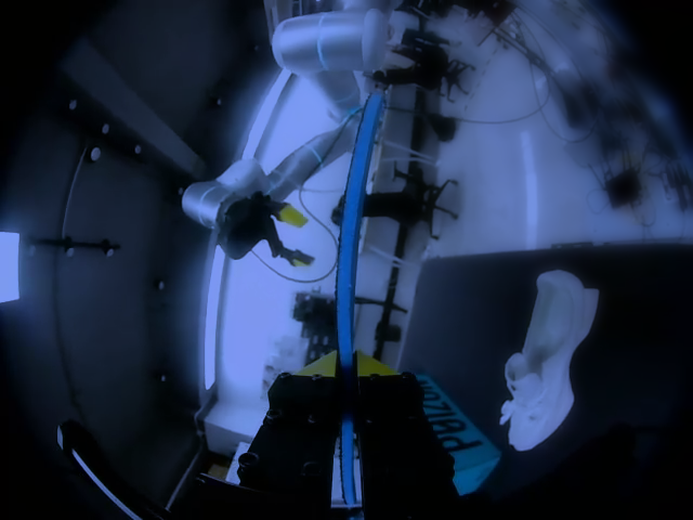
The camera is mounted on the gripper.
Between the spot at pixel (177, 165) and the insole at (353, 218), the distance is 2.79 m.
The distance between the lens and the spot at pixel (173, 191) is 2.29 m.
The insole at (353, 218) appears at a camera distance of 0.09 m.
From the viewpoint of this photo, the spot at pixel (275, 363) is 3.08 m away.
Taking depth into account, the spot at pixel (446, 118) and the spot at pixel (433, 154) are 0.57 m apart.
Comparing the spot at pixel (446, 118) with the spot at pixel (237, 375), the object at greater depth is the spot at pixel (237, 375).
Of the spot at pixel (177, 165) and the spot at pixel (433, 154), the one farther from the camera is the spot at pixel (433, 154).
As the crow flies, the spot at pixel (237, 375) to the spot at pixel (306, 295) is 1.94 m.
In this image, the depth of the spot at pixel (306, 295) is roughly 2.70 m.
